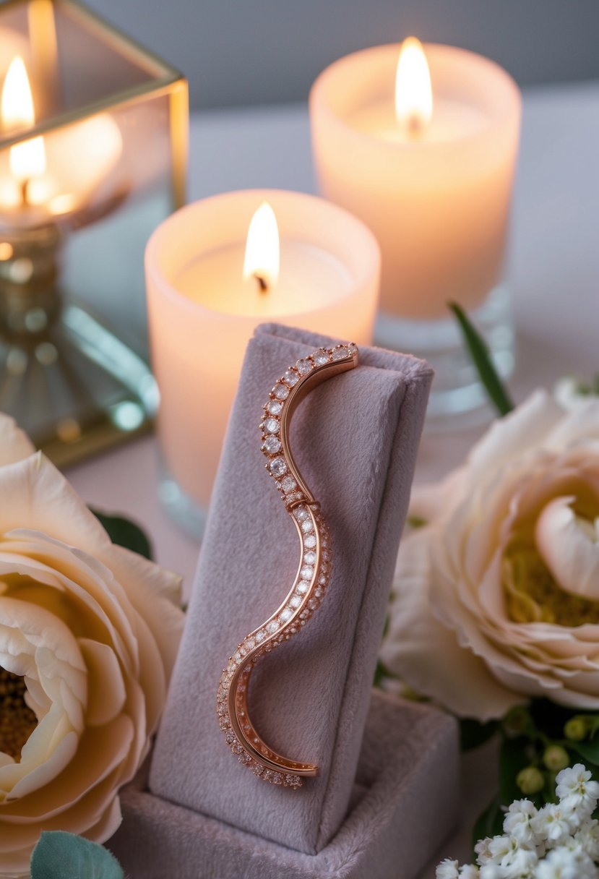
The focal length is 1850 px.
### Looking at the picture, what's the actual width of the frosted glass candle at pixel (235, 306) in mm? A rough figure will do. Write numbers in words.
Sixty-five millimetres.

